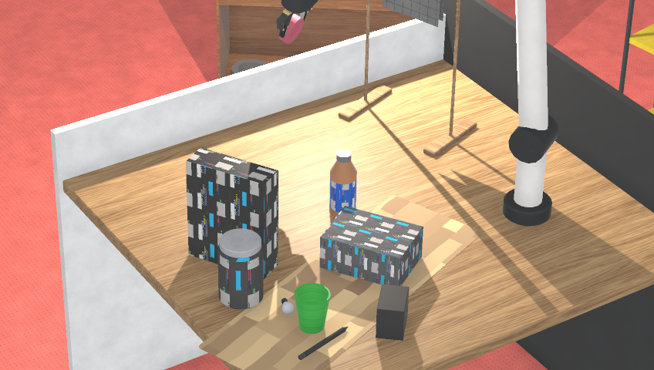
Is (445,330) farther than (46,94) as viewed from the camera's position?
No

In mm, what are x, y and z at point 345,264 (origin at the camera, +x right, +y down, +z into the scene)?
(37, 155, 3613)

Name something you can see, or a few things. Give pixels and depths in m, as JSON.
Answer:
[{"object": "box", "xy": [230, 203], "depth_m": 3.552}]

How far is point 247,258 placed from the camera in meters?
3.464

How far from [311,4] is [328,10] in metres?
1.693

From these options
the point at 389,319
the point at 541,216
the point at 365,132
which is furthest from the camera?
the point at 365,132

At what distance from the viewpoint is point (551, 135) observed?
3693 millimetres

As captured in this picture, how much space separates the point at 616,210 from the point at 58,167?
1.157m

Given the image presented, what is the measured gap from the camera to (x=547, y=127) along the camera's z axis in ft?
12.111

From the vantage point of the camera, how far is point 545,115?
3.667m

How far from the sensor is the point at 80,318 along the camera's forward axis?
410.3cm

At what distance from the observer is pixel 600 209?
150.84 inches

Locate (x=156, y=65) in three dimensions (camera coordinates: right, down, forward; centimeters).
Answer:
(-50.2, -35.2, 548.9)

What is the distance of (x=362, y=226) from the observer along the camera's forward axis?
143.16 inches

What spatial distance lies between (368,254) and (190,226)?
13.92 inches

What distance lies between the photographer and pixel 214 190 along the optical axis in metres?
3.556

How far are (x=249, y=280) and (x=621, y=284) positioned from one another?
2.392ft

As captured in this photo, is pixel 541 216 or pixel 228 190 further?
pixel 541 216
